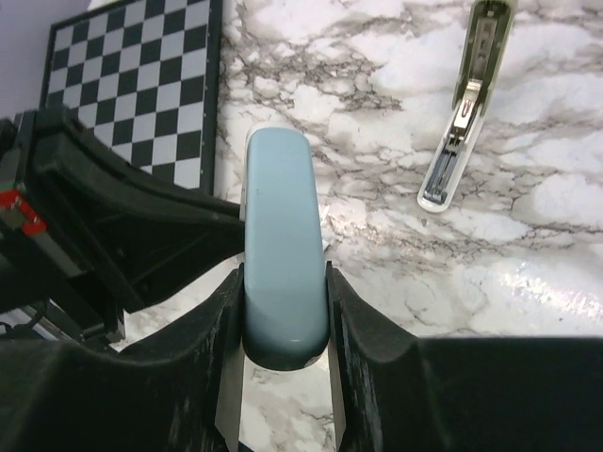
> How far away does pixel [516, 197] sit from the point where this was shot?
approx. 32.3 centimetres
> How far away does pixel [431, 93] sit from the point where this was shot?
approx. 36.6 centimetres
> How far away does pixel [105, 406] sit from the point where this was shot?
approx. 4.7 centimetres
> How far away does pixel [505, 119] sit from the point where this was shot?
approx. 33.7 centimetres
> How far away does pixel [253, 265] sit from the point where this was shot?
approx. 12.9 centimetres
> How far away does pixel [115, 34] sit from the point where this was shot?
approx. 52.2 centimetres
